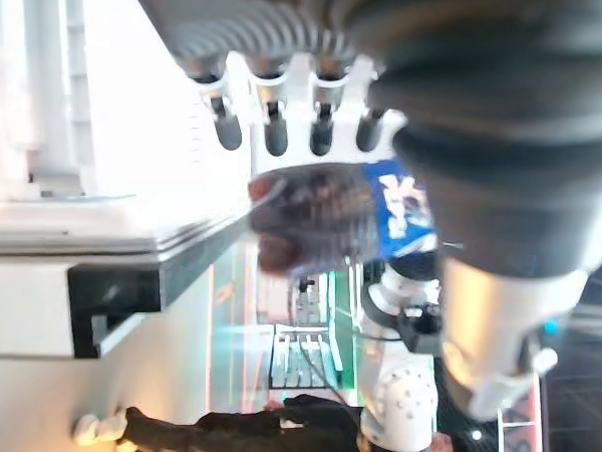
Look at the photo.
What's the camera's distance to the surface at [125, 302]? 15.3 centimeters
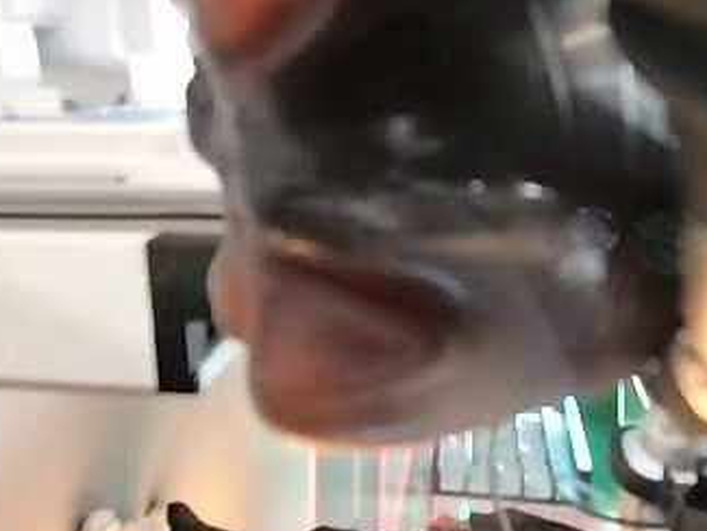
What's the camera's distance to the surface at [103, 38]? 27.2 centimeters
